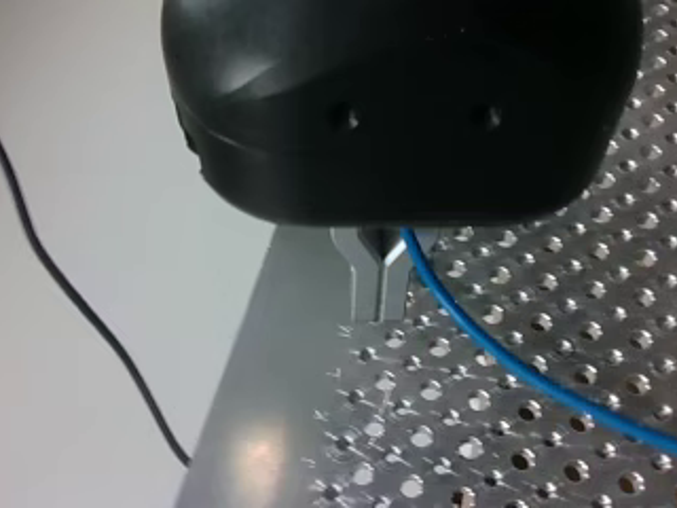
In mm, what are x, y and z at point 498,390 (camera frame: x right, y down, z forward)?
(67, 57, 268)

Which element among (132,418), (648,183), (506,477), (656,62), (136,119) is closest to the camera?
(506,477)

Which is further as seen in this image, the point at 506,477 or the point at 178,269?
the point at 178,269

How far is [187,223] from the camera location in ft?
1.102

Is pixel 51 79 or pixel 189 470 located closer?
pixel 189 470

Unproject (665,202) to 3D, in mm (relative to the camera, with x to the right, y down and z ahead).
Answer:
(152, -24, 303)

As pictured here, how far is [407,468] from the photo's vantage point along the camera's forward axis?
0.257m

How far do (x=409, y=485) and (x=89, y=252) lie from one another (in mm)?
199

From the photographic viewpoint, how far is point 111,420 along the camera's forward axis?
289mm

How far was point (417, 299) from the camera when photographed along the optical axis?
0.964 ft

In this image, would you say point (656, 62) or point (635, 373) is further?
point (656, 62)

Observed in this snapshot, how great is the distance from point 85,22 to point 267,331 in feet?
0.881

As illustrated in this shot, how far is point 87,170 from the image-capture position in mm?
364

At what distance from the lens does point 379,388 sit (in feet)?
0.914

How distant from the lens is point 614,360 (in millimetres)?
271

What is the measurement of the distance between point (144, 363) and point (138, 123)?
0.151 metres

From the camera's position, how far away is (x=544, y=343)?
0.275 m

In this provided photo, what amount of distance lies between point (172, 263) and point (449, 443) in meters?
0.161

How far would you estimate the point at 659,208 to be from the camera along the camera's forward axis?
0.301m

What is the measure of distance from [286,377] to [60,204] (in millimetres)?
169

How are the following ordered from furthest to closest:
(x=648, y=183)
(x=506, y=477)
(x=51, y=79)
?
(x=51, y=79), (x=648, y=183), (x=506, y=477)

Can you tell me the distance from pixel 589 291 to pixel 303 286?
12.9 centimetres

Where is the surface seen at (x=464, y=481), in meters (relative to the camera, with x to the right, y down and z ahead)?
(0.050, 0.090, 0.252)
